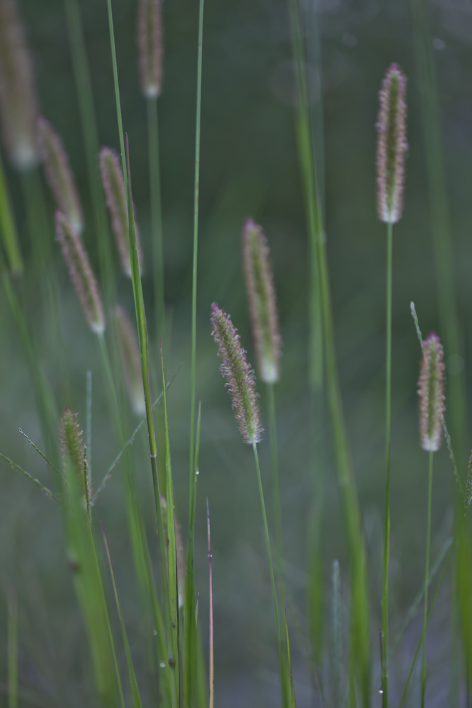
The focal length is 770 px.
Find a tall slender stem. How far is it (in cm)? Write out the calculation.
Position in the image: (385, 485)
Endpoints: (385, 704), (389, 223)
Span in the image = √((389 - 385)² + (704 - 223)²) = 481 px
True span ≈ 13.0 cm
Depth = focal length × true span / span in the image = 770 × 13.0 / 481 = 20.8 cm
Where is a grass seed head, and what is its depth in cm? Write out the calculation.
Position in the image: (261, 301)
Endpoints: (251, 218), (271, 383)
Span in the image = √((271 - 251)² + (383 - 218)²) = 166 px
True span ≈ 5.3 cm
Depth = focal length × true span / span in the image = 770 × 5.3 / 166 = 24.6 cm
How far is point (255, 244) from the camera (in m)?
0.23
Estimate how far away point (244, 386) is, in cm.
20.7
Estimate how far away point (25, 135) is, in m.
0.29
